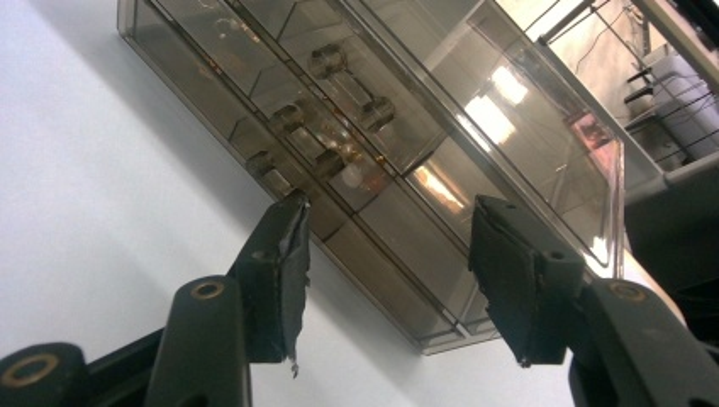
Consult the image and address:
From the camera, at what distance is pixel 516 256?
3.07 inches

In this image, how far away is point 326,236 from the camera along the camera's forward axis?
188 millimetres

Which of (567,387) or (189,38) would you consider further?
(567,387)

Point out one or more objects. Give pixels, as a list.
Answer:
- small see-through brown drawer box (382, 153)

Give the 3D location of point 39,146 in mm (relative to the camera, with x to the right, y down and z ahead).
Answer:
(-130, -23, 149)

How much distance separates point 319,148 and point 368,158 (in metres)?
0.022

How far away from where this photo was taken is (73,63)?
0.172 metres

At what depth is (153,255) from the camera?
15.4 cm

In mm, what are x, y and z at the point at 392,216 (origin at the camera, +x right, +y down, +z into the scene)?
(14, 6, 158)

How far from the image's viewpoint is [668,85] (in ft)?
8.395

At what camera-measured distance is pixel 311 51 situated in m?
0.136

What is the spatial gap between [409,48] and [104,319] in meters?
0.147

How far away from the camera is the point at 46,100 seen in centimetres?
15.8

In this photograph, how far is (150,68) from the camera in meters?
0.191

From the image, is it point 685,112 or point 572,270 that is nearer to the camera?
point 572,270

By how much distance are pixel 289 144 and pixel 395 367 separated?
0.122m

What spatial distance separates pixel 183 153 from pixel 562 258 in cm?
17.0

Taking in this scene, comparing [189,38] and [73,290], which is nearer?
[73,290]
